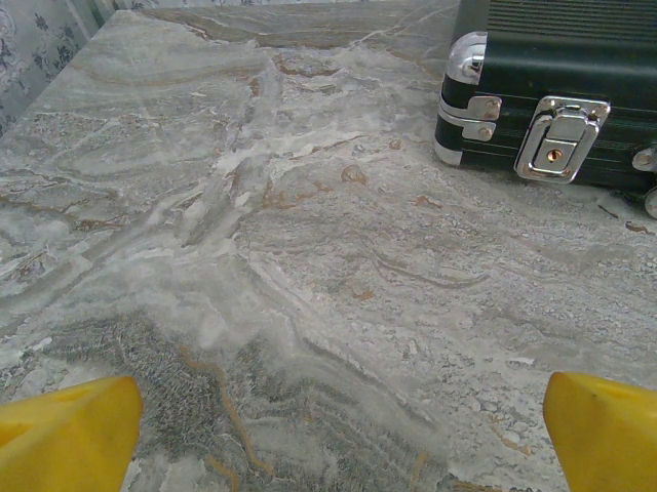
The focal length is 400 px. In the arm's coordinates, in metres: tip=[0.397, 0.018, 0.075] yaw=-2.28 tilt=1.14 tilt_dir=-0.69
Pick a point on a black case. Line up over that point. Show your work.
Black case: pixel (574, 92)
Going straight down, the gripper lands at: (347, 455)
Offset right in the image: about 0.095 m
Offset up in the image: about 0.115 m
Image right, in the arm's axes = (cos(yaw), sin(yaw)) = (cos(-2.28), sin(-2.28)) = (-0.651, -0.759)
Image up, in the arm's axes = (-sin(yaw), cos(yaw)) = (0.759, -0.651)
Move = offset right * image right + offset up * image up = 0.095 * (-0.651, -0.759) + 0.115 * (0.759, -0.651) = (0.025, -0.147) m
Target = tip + move = (0.397, 0.018) + (0.025, -0.147) = (0.422, -0.129) m
Distance to move = sqrt(0.025^2 + (-0.147)^2) = 0.149 m
Lined up before moving (within 0.02 m)? 0.149 >= 0.02, so no
